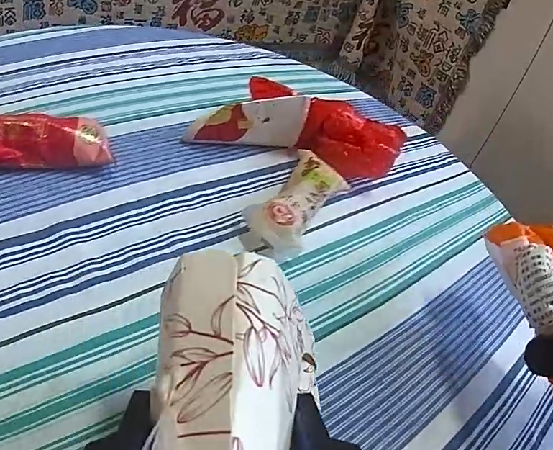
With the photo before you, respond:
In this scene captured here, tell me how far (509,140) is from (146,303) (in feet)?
2.834

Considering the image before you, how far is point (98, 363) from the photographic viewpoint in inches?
6.73

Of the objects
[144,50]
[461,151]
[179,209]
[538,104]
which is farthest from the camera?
[461,151]

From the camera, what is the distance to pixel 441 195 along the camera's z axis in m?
0.361

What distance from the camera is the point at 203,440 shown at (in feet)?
0.281

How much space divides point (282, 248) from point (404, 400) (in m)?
0.107

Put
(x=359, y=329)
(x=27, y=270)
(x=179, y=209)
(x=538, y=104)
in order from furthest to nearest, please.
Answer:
(x=538, y=104) → (x=179, y=209) → (x=359, y=329) → (x=27, y=270)

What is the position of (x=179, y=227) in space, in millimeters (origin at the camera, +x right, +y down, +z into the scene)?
(-54, 1, 243)

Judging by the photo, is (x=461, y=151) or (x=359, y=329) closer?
(x=359, y=329)

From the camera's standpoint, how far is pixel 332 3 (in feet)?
3.265

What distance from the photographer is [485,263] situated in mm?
313

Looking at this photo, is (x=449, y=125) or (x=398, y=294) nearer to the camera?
(x=398, y=294)

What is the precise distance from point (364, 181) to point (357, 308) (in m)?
0.126

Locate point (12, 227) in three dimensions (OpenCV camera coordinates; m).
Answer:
(-0.140, -0.002, 0.206)

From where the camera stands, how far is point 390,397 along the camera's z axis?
203 mm

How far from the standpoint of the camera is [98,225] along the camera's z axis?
0.226m

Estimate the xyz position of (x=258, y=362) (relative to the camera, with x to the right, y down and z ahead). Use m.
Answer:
(-0.004, 0.032, 0.099)

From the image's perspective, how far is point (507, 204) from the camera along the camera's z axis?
33.64 inches

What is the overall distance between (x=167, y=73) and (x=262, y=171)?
15.2cm

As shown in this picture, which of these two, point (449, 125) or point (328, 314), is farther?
point (449, 125)

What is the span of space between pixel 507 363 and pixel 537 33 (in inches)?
30.03

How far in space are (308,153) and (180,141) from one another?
8.9 centimetres

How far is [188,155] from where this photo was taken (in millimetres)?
293
